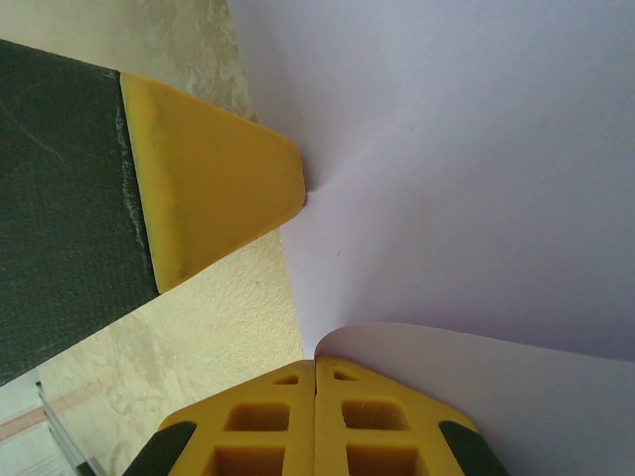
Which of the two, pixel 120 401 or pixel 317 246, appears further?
pixel 120 401

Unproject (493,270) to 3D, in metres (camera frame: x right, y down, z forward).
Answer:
(0.031, 0.006, 0.068)

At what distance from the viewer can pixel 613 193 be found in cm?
5.4

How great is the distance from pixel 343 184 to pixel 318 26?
0.109 ft

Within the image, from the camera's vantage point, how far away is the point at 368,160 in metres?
0.081

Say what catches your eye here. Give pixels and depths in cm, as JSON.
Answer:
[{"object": "paper", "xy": [447, 148], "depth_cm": 6.9}]

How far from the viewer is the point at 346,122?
8.2 cm

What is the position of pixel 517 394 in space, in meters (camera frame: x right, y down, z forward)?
(0.035, 0.027, 0.068)

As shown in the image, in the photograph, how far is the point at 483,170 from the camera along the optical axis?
6.5cm

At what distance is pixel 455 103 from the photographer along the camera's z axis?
0.066 meters

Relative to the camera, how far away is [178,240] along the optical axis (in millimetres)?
64

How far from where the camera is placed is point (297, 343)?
0.112m

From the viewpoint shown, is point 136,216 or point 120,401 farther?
point 120,401

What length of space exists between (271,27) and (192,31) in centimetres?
3.5

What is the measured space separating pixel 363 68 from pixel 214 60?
0.169ft

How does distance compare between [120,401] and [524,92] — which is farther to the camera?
[120,401]

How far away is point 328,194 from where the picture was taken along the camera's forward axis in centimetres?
9.0
